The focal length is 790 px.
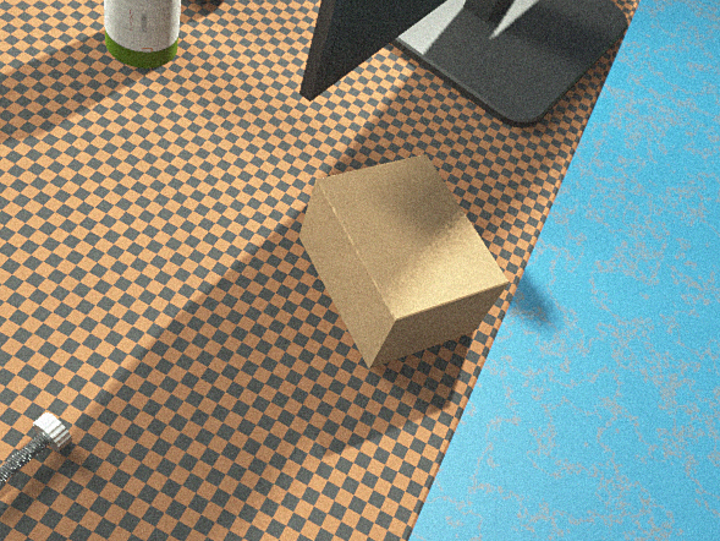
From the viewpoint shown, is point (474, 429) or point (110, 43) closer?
point (110, 43)

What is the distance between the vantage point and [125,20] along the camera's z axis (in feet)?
1.747

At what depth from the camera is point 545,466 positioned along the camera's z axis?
1.366 metres

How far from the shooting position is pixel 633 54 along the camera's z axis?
2.123 metres

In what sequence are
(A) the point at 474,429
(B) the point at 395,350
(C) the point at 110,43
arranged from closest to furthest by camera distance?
(B) the point at 395,350 < (C) the point at 110,43 < (A) the point at 474,429

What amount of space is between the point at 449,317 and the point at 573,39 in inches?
13.87

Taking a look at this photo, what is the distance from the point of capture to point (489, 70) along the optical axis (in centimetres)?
64.2

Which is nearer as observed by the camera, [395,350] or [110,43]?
[395,350]

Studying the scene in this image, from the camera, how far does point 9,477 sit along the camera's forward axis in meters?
0.382

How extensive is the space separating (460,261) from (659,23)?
206.1 centimetres

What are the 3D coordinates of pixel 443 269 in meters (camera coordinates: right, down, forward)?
(0.048, 0.000, 0.452)

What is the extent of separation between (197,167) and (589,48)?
37.1 centimetres

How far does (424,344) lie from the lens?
1.580 feet

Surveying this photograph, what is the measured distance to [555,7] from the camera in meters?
0.714

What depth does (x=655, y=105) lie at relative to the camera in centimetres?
202.0

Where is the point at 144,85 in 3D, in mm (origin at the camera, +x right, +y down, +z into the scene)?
(-149, -128, 557)

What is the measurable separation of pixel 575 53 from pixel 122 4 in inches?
14.77
